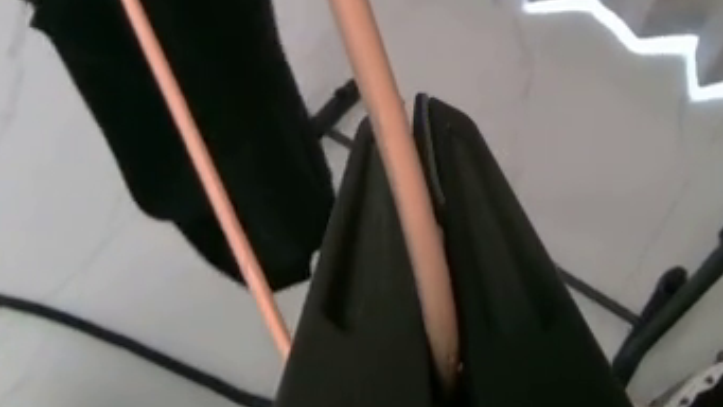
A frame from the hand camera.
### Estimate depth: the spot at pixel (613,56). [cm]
145.6 cm

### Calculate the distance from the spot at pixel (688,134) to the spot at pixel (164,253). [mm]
1054 mm

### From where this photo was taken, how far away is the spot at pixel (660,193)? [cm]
132.5 cm

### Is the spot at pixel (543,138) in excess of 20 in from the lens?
Yep

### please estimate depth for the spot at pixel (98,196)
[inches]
53.7 in

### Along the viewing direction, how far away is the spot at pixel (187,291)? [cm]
127.0 cm

